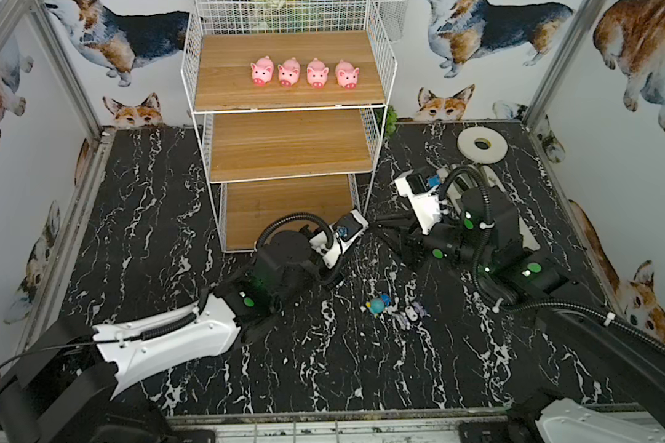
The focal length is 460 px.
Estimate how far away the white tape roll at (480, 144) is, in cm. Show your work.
Real span ~ 12.5 cm
Edges: (456, 144), (505, 144)
Span in pixels = 505 - 456 = 49 px
Depth = focal length * real span / span in pixels = 460 * 12.5 / 49 = 117.3 cm
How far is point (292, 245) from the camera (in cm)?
61.6
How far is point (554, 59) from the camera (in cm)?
112.1
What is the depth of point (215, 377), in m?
0.836
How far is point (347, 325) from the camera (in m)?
0.892
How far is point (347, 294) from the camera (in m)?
0.931
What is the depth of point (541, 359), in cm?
85.4
